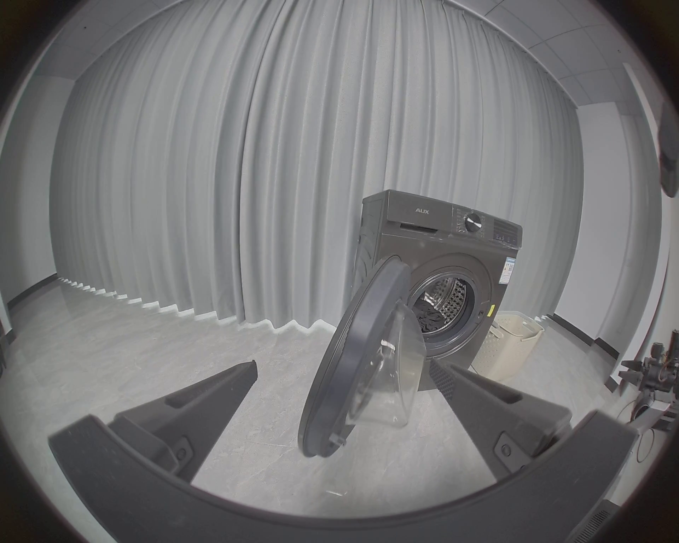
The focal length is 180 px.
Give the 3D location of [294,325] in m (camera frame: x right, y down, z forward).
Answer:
(-0.302, 0.369, 1.212)

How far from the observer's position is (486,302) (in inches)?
23.93

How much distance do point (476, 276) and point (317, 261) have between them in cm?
80.4

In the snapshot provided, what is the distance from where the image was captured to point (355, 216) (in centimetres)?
96.2

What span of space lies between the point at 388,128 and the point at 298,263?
91.7cm

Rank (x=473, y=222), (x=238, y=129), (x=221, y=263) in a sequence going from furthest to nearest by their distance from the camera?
(x=221, y=263), (x=238, y=129), (x=473, y=222)

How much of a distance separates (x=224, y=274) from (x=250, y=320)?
0.339 meters

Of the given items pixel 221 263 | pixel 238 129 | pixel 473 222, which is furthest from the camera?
pixel 221 263

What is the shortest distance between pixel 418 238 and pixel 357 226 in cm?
50.5

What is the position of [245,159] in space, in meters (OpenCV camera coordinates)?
(-0.480, -0.578, 0.801)

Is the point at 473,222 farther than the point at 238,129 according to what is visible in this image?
No

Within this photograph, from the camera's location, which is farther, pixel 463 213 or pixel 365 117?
pixel 365 117

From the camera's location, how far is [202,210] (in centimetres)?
89.1

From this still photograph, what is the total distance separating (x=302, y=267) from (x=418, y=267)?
68.9 centimetres

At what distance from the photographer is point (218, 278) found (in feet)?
3.296

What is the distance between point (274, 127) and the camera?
784 millimetres

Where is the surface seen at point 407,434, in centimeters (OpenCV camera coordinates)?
(27.4, 65.2, 55.3)

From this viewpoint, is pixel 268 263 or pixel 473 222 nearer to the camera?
pixel 473 222

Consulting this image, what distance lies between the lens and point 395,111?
781 mm

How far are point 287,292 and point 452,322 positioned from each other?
0.928 metres

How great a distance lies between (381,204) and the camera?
0.505 metres

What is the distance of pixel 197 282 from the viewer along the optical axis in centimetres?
101.7

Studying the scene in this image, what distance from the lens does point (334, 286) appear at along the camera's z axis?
111.7 cm
